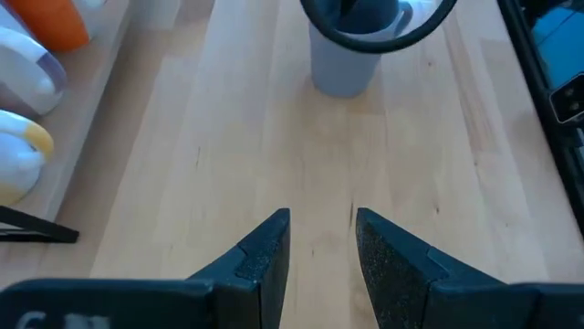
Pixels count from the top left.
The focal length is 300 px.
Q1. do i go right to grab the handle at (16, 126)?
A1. No

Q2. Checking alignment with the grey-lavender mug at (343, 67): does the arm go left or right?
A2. Right for the grey-lavender mug at (343, 67).

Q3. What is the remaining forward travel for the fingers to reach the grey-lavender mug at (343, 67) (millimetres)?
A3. 237 millimetres ahead.

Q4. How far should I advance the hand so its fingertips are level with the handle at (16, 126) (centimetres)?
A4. 9.5 centimetres or so.

